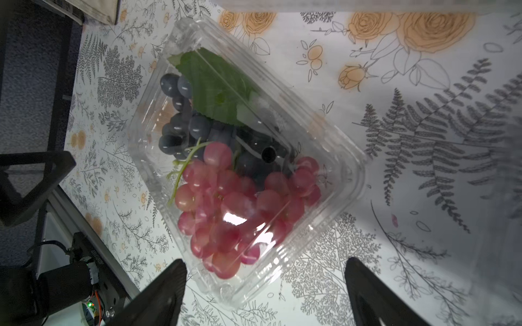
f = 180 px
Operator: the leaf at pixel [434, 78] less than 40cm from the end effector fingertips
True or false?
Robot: True
